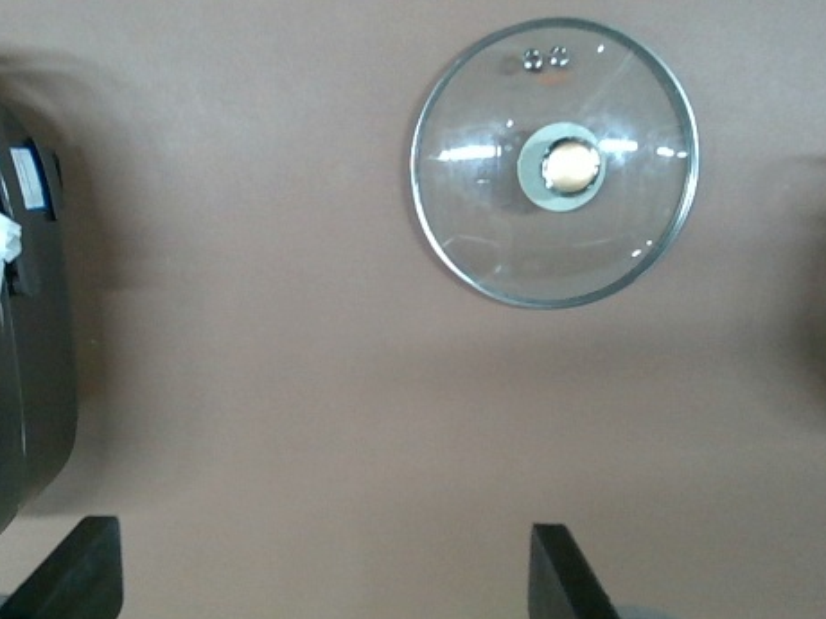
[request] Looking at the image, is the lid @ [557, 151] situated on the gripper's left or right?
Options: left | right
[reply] right
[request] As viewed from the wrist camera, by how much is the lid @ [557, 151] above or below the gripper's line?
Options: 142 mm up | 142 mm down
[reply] 142 mm up
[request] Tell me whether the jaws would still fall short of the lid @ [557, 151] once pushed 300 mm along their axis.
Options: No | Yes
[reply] Yes
